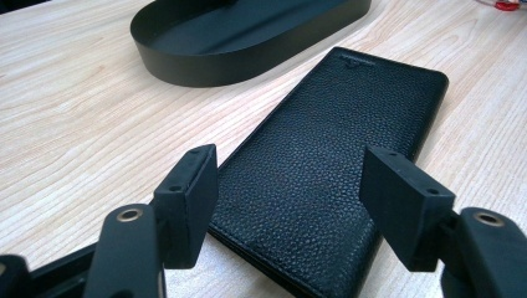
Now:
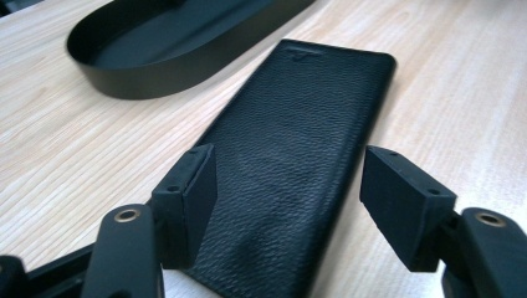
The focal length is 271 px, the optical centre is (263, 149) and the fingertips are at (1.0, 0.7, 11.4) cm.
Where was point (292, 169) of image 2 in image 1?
[348, 168]
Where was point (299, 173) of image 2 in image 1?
[354, 172]
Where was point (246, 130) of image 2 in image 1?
[302, 127]
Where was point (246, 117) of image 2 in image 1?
[301, 114]
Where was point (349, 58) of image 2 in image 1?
[402, 72]
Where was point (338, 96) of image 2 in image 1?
[392, 106]
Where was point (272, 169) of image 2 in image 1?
[328, 165]
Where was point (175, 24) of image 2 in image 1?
[228, 21]
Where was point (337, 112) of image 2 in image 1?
[390, 121]
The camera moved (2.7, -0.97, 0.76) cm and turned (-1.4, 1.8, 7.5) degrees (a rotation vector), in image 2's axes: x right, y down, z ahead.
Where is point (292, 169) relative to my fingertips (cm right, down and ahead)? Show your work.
In image 1: (348, 168)
Lens distortion: small
With the camera's turn undone = (348, 168) rotated by (1.4, -1.8, -7.5) degrees = (340, 151)
Shift in x = 340 - 292 = 48 px
Pixels from centre = 340 - 263 = 77 px
Depth = (focal length · move right - pixels from centre · move ahead) / shift = (271 · 2.7 - 77 · 0.76) / 48 = (731.7 - 58.52) / 48 = 673.18 / 48 = 14.0 cm
Right of the camera = (x - centre x) · depth / focal length = (292 - 263) · 14.0 / 271 = 1.5 cm
Down from the camera = (y - centre y) · depth / focal length = (169 - 149) · 14.0 / 271 = 1.0 cm
Offset = (right, down, depth) - fingertips = (1.5, 1.0, 14.0) - (1.0, 0.7, 11.4) = (0.5, 0.3, 2.6) cm
Between the fingers? no
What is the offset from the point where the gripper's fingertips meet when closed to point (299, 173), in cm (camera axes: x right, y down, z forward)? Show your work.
In image 1: (354, 172)
Lens distortion: small
With the camera's turn undone = (354, 172) rotated by (1.4, -1.8, -7.5) degrees = (346, 154)
Shift in x = 346 - 299 = 47 px
Pixels from centre = 346 - 263 = 83 px
Depth = (focal length · move right - pixels from centre · move ahead) / shift = (271 · 2.7 - 83 · 0.76) / 47 = (731.7 - 63.08) / 47 = 668.62 / 47 = 14.2 cm
Right of the camera = (x - centre x) · depth / focal length = (299 - 263) · 14.2 / 271 = 1.9 cm
Down from the camera = (y - centre y) · depth / focal length = (173 - 149) · 14.2 / 271 = 1.3 cm
Offset = (right, down, depth) - fingertips = (1.9, 1.3, 14.2) - (1.0, 0.7, 11.4) = (0.9, 0.6, 2.8) cm
Between the fingers? no
